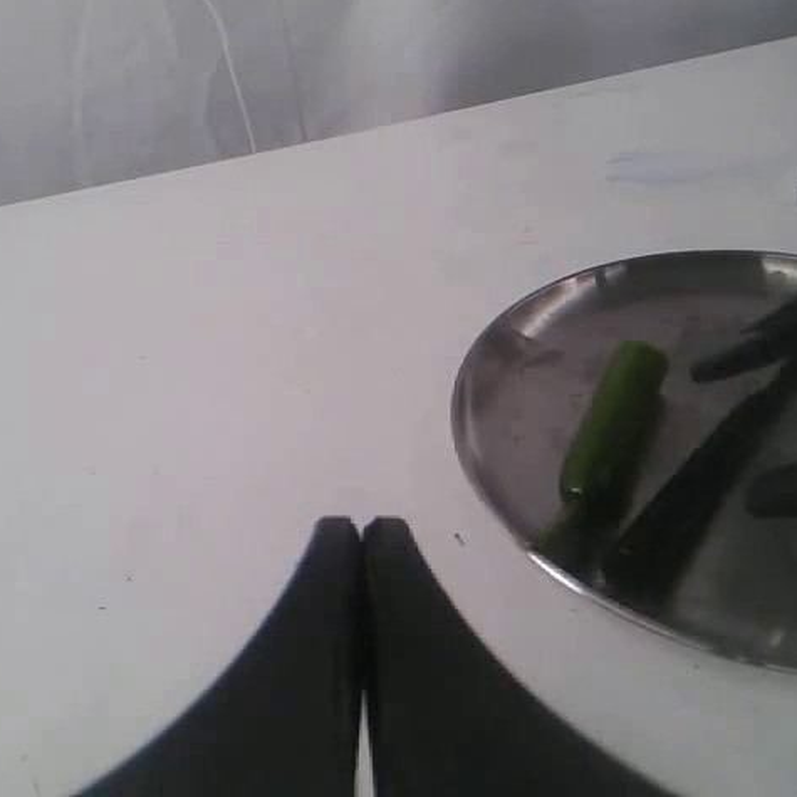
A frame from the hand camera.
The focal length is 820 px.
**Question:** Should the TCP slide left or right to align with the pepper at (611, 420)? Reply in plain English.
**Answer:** Right, no doubt.

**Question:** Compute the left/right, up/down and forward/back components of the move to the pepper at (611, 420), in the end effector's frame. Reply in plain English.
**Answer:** Move the gripper 105 mm right, 70 mm down and 205 mm forward.

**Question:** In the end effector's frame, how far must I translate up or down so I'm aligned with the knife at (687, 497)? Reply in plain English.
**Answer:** In gripper coordinates, the vertical correction needed to align with the knife at (687, 497) is 88 mm down.

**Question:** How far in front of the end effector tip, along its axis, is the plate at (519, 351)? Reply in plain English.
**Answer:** 274 mm.

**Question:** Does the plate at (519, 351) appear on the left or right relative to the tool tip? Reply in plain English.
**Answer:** Right.

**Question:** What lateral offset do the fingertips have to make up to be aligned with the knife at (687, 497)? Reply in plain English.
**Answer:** 126 mm right, approximately.

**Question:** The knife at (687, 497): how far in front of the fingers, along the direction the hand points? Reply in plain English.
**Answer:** I'd say 174 mm.

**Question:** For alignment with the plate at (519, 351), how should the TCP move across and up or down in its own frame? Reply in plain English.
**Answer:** The in-plane displacement from the gripper axis to the plate at (519, 351) amounts to 81 mm right and 65 mm down.

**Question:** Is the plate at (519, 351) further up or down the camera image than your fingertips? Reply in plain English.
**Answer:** In the camera image, the plate at (519, 351) appears further up.

